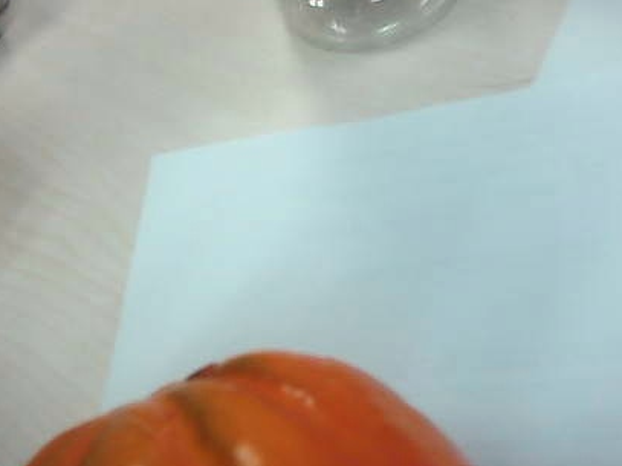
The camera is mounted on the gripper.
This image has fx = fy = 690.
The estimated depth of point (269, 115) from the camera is 0.214 m.
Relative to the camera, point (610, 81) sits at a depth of 0.185 m.
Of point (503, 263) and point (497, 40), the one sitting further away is point (497, 40).
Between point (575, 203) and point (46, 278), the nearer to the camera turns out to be point (575, 203).
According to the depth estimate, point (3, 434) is 0.177 m from the camera.
